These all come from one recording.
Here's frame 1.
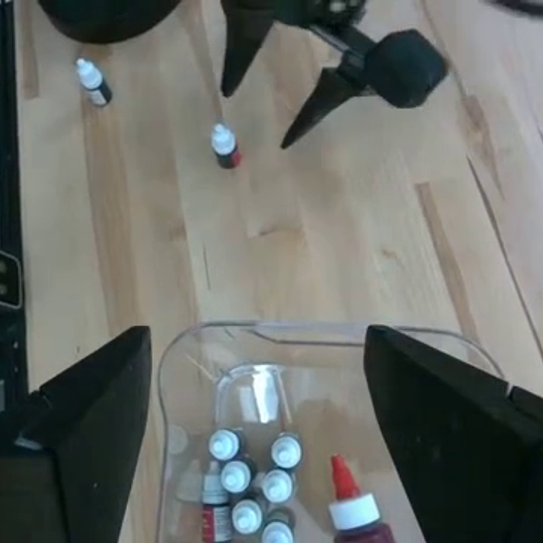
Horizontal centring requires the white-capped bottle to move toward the right.
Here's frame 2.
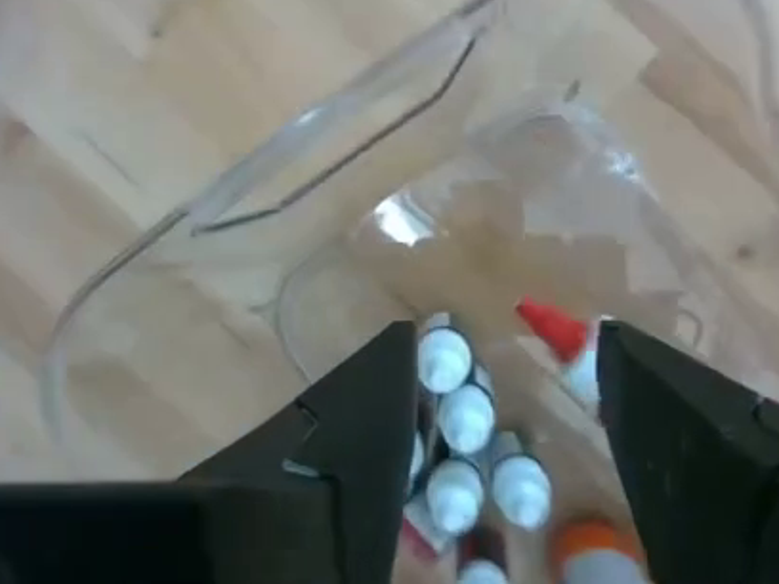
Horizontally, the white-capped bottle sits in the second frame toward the right.
